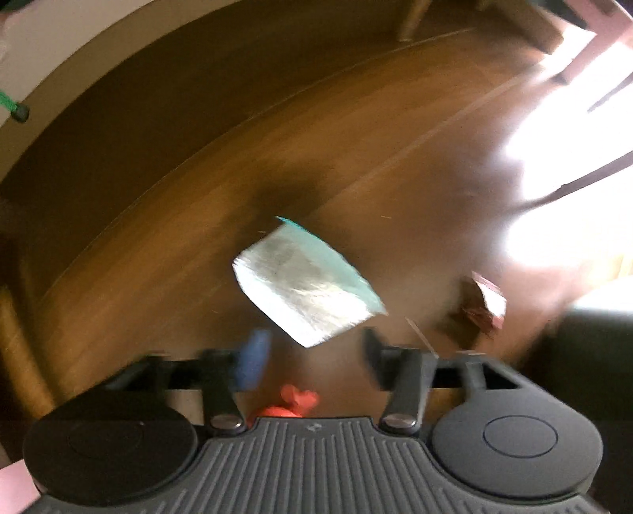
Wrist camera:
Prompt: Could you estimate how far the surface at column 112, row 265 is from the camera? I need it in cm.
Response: 25.9 centimetres, roughly.

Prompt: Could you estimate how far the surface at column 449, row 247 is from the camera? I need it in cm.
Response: 29.7 centimetres, roughly.

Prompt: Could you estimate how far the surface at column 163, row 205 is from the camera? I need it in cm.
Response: 27.4 centimetres, roughly.

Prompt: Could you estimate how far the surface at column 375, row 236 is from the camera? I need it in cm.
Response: 29.0 centimetres, roughly.

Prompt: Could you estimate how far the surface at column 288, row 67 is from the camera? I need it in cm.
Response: 31.2 centimetres, roughly.

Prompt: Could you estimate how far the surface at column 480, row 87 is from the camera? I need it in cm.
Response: 34.6 centimetres, roughly.

